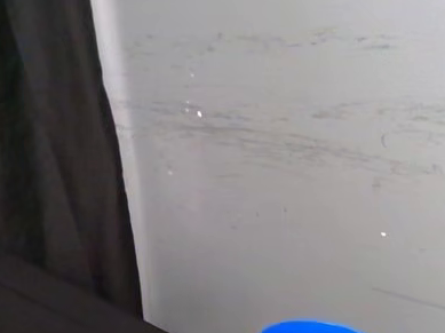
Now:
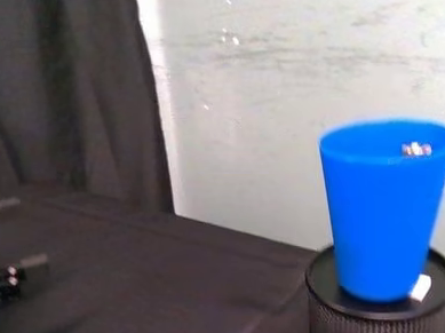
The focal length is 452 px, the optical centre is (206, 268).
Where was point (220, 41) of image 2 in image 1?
[184, 112]
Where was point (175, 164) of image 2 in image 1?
[140, 223]
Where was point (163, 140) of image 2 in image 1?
[125, 201]
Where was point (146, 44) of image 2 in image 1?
[109, 104]
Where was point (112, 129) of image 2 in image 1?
[72, 190]
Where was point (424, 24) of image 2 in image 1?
[385, 126]
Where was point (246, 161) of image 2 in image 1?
[209, 231]
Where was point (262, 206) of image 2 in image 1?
[224, 276]
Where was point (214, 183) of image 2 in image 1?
[178, 247]
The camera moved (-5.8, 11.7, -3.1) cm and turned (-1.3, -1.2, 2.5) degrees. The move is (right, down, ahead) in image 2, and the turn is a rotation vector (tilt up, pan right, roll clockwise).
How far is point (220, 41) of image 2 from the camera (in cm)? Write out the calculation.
In image 1: (184, 112)
Lens distortion: small
Without the rotation = (184, 112) rotated by (1.3, 1.2, -2.5) degrees = (186, 102)
Parallax in y = 102 - 41 = 61 px
Pixels from centre = 102 - 268 = -166 px
Depth = (focal length × move down - pixels from centre × move ahead) / parallax = (452 × 11.7 - (-166) × (-3.1)) / 61 = (5288.4 - 514.6) / 61 = 4773.8 / 61 = 78.3 cm
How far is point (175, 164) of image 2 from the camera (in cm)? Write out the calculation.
In image 1: (140, 223)
Lens distortion: small
Without the rotation = (140, 223) rotated by (1.3, 1.2, -2.5) degrees = (147, 215)
Parallax in y = 215 - 164 = 51 px
Pixels from centre = 215 - 268 = -53 px
Depth = (focal length × move down - pixels from centre × move ahead) / parallax = (452 × 11.7 - (-53) × (-3.1)) / 51 = (5288.4 - 164.3) / 51 = 5124.1 / 51 = 100.5 cm
